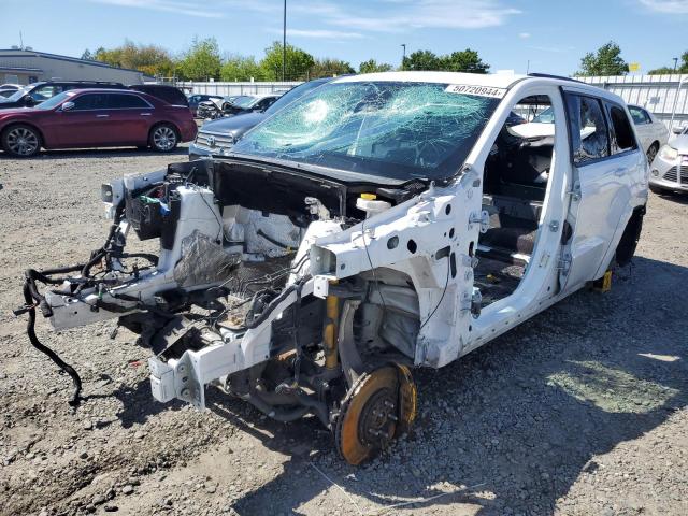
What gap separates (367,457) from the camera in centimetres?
302

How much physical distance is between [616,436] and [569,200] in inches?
65.1

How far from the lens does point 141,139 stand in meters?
15.0

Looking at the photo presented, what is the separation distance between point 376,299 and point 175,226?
5.05 feet

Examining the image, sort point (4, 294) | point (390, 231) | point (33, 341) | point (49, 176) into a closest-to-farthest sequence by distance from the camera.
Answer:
1. point (390, 231)
2. point (33, 341)
3. point (4, 294)
4. point (49, 176)

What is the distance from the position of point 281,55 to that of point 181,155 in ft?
165

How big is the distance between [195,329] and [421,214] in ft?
4.52

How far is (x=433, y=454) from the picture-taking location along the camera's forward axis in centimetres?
316

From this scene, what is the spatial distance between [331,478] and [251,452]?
49 centimetres

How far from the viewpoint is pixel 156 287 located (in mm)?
3785

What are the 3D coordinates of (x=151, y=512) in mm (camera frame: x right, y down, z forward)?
(-907, 1195, 2678)

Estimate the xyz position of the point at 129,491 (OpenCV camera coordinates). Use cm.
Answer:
(-106, 115, 281)

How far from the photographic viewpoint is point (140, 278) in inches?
147

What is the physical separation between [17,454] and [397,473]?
79.9 inches

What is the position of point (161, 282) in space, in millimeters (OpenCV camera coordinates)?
(-1219, 162, 3812)

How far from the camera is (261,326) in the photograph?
8.82 feet

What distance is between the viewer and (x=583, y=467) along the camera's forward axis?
3119 millimetres

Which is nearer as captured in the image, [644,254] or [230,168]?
[230,168]

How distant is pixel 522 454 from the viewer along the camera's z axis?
126 inches

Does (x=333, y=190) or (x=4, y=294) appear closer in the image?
(x=333, y=190)

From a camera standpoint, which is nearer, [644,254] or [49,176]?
[644,254]

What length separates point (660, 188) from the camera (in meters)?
11.0

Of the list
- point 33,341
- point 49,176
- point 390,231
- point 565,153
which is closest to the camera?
point 390,231
